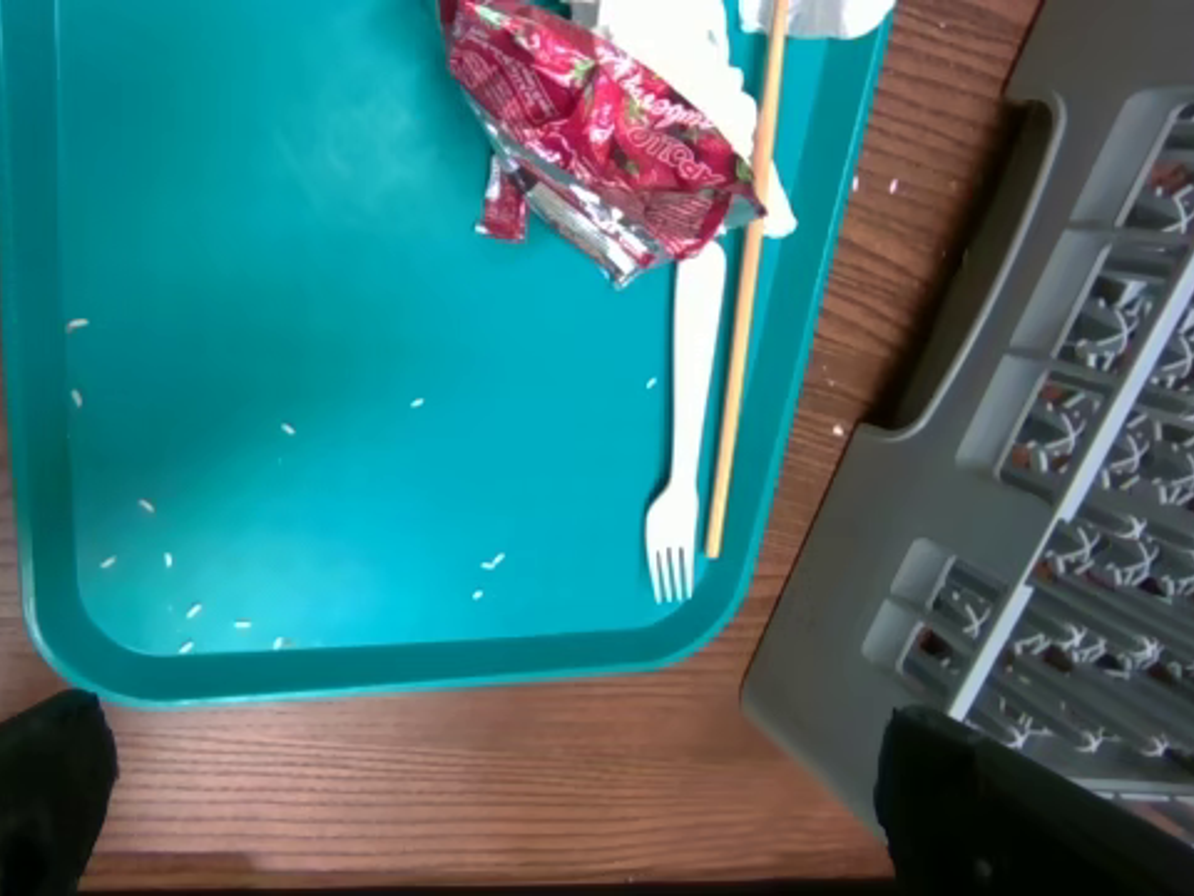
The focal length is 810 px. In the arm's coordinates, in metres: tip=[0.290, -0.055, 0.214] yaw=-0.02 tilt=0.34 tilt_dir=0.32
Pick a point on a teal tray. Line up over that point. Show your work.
Teal tray: at (242, 153)
Where the gripper would land: (305, 346)
Gap right in the image ≈ -0.015 m
Gap up in the image ≈ 0.066 m
Image right, in the arm's axes = (cos(yaw), sin(yaw)) = (cos(-0.02), sin(-0.02)) = (1.000, -0.020)
Image up, in the arm's axes = (-sin(yaw), cos(yaw)) = (0.020, 1.000)
Move = gap right * image right + gap up * image up = -0.015 * (1.000, -0.020) + 0.066 * (0.020, 1.000) = (-0.014, 0.066) m
Target = tip + move = (0.290, -0.055) + (-0.014, 0.066) = (0.276, 0.011) m
Distance to move = sqrt((-0.014)^2 + 0.066^2) = 0.067 m
Lined up to begin with (within 0.02 m)? 0.067 >= 0.02, so no
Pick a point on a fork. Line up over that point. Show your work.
Fork: at (670, 511)
Where the gripper would land: (305, 346)
Gap right in the image ≈ 0.153 m
Gap up in the image ≈ -0.083 m
Image right, in the arm's axes = (cos(yaw), sin(yaw)) = (cos(-0.02), sin(-0.02)) = (1.000, -0.020)
Image up, in the arm's axes = (-sin(yaw), cos(yaw)) = (0.020, 1.000)
Move = gap right * image right + gap up * image up = 0.153 * (1.000, -0.020) + (-0.083) * (0.020, 1.000) = (0.151, -0.086) m
Target = tip + move = (0.290, -0.055) + (0.151, -0.086) = (0.441, -0.141) m
Distance to move = sqrt(0.151^2 + (-0.086)^2) = 0.174 m
Lined up to begin with (within 0.02 m)? 0.174 >= 0.02, so no
